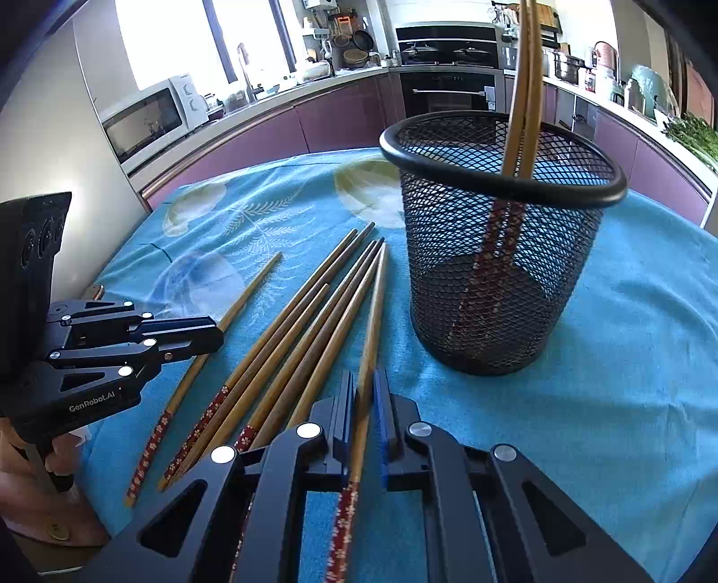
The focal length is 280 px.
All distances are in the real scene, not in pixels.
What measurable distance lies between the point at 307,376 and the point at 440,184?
0.356 feet

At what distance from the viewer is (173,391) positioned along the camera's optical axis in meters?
0.146

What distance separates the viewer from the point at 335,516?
0.087 m

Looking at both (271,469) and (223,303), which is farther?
(223,303)

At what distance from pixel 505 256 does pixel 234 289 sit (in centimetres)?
18.6

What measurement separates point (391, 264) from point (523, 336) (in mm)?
101

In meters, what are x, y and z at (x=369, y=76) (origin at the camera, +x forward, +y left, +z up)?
(1.387, -0.054, 1.611)

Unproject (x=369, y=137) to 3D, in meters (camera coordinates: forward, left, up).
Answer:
(1.583, -0.053, 1.157)

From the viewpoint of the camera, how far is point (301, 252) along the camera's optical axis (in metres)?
0.207

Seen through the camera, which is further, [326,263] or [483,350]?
[326,263]

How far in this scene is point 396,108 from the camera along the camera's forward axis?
71.83 inches

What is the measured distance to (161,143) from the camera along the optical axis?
0.590 m

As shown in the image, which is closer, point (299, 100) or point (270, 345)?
point (270, 345)

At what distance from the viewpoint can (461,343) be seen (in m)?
0.114

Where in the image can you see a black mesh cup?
(494, 269)

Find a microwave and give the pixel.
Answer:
[148, 121]

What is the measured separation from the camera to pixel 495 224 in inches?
2.56

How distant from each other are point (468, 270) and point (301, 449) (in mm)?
75

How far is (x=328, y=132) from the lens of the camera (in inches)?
45.00
